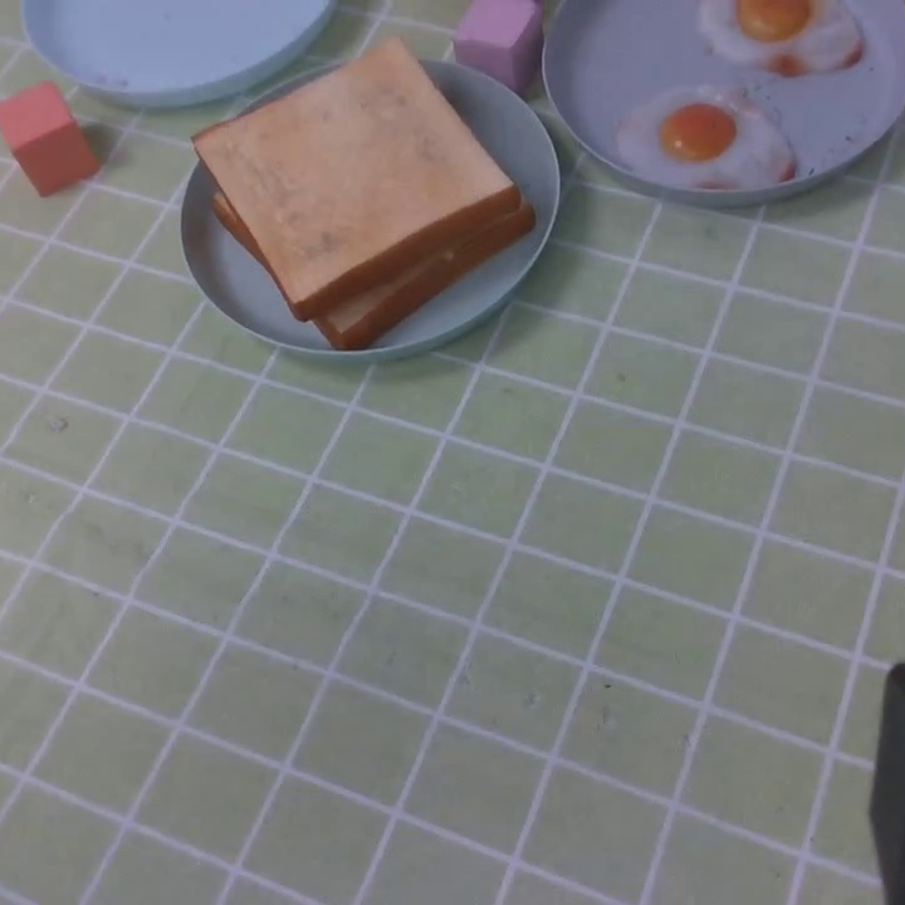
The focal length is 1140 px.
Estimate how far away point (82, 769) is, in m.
0.454
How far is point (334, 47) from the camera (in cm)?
64.3
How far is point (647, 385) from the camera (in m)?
0.512
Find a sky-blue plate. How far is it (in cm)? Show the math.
Location: (148, 52)
Endpoints: (38, 54), (301, 54)
Size in the image = 301 − 38 = 263 px
Physical size ≈ 15.1 cm
Distance from the camera = focal length × physical size / size in the image = 1140 × 15.1 / 263 = 65.5 cm
